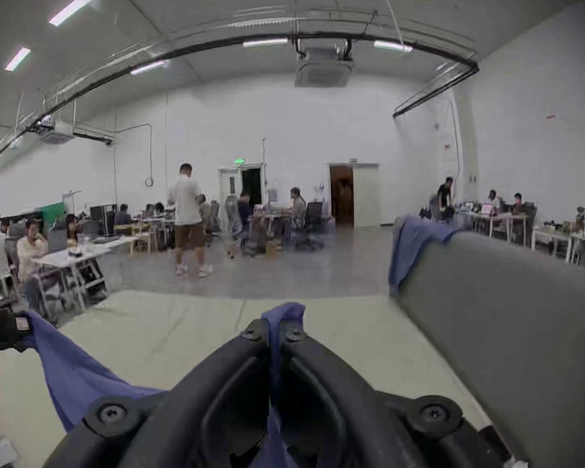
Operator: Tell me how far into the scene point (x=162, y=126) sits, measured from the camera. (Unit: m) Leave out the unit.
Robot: 6.65
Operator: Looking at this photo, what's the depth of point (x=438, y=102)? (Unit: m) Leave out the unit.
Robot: 6.17
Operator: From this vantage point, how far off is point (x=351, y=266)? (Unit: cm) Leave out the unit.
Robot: 364
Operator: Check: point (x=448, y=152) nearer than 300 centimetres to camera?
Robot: No.
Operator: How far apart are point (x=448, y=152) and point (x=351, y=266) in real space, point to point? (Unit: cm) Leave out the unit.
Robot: 600
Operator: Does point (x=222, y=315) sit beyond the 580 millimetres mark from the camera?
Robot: Yes.
